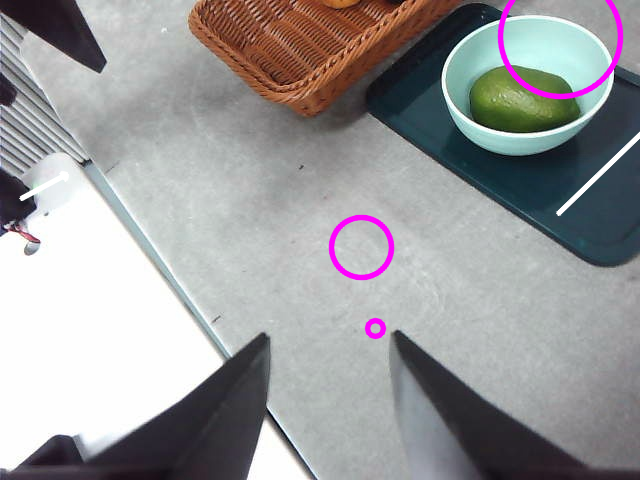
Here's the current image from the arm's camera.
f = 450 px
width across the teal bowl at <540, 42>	0.119 metres
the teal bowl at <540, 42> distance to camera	0.368 metres
